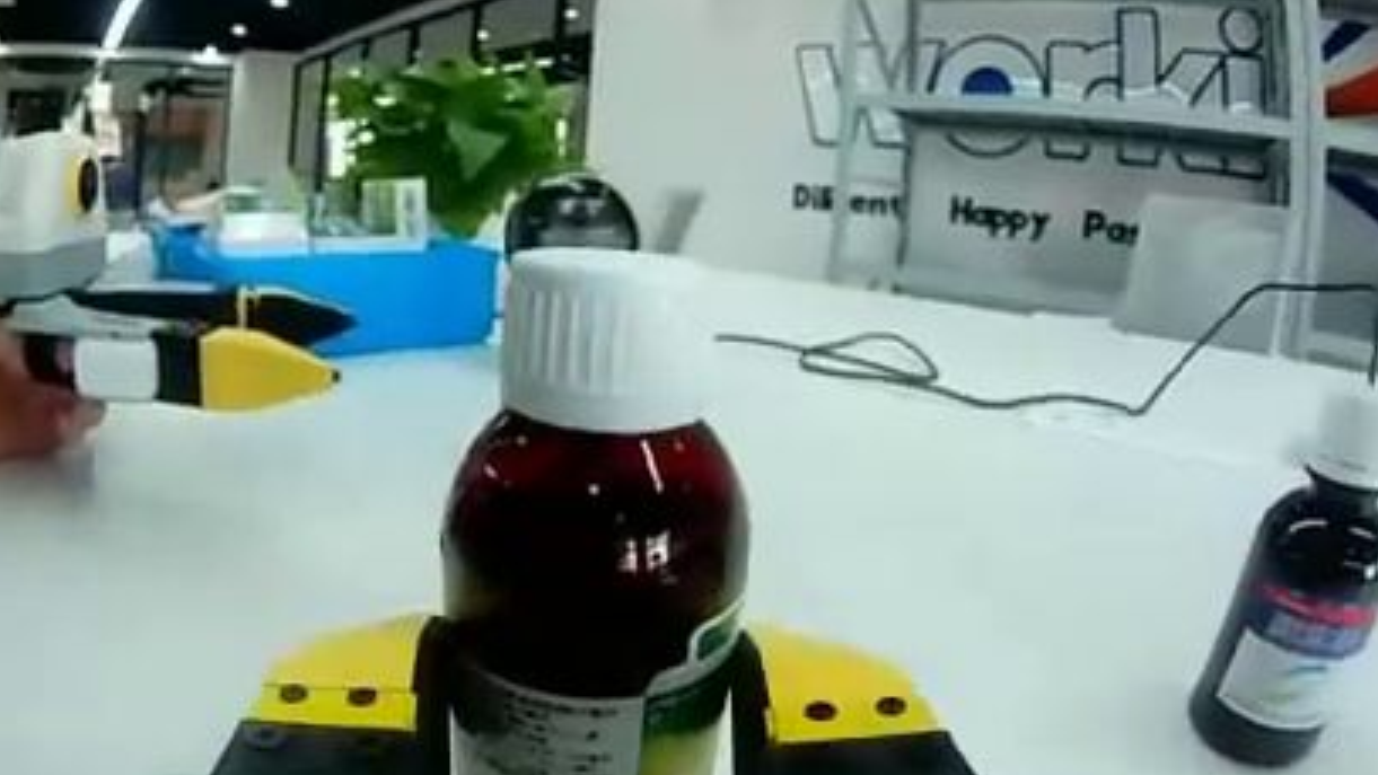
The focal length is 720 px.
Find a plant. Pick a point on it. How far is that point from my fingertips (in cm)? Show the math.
Where the fingertips would meet: at (676, 577), depth ~ 12.8 cm
Plant: at (462, 126), depth ~ 79.0 cm
Ahead = object depth - fingertip depth = 79.0 - 12.8 = 66.2 cm
Right of the fingertips ~ -18.7 cm
Down from the fingertips ~ -23.5 cm
Distance = sqrt(ahead**2 + right**2 + down**2) = sqrt(66.2**2 + (-18.7)**2 + (-23.5)**2) = 72.7 cm
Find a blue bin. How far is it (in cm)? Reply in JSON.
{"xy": [431, 296], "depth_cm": 53.9}
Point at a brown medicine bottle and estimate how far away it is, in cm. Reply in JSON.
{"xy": [597, 533], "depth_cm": 8.5}
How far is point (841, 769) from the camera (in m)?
0.063
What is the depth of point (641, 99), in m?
3.189
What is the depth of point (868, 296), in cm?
105.0
